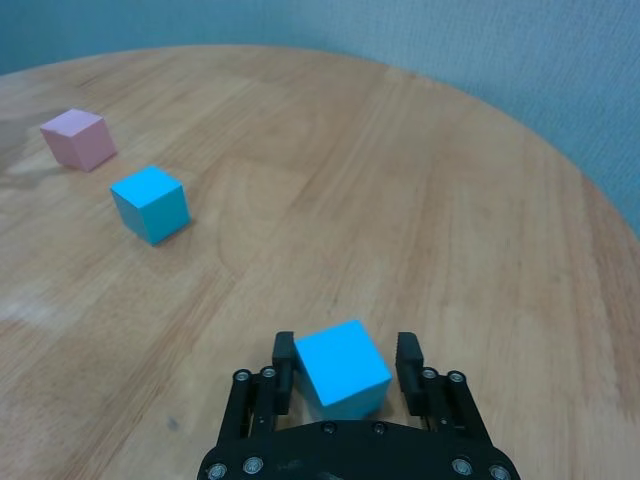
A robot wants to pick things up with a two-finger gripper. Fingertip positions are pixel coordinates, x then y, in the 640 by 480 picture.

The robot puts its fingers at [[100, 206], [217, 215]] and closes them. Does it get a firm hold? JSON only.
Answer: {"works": true}

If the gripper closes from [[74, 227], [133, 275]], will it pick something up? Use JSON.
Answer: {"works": false, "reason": "misses"}

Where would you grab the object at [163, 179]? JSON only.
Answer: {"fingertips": [[104, 245], [207, 195]]}

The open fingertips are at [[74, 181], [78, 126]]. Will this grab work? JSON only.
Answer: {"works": true}

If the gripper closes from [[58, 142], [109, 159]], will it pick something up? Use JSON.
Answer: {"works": true}

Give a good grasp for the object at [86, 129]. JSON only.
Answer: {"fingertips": [[38, 151], [102, 168]]}

